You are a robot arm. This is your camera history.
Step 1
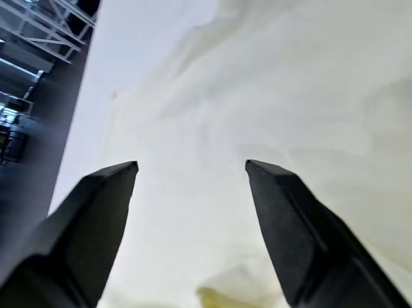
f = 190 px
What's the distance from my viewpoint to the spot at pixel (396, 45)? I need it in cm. Approx. 12.6 cm
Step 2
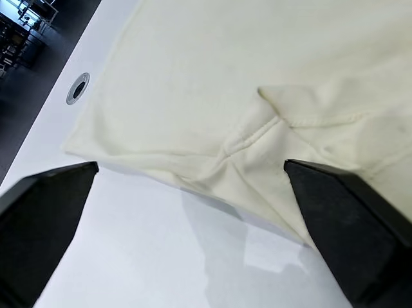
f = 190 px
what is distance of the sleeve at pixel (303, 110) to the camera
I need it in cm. Approx. 11.4 cm
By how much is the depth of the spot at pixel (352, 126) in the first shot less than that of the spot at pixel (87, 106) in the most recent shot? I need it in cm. 19.1 cm
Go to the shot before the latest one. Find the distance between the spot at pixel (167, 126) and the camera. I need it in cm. Approx. 28.7 cm
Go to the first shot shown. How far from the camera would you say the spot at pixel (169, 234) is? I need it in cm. Approx. 21.3 cm
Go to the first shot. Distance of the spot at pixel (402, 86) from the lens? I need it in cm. Approx. 11.7 cm
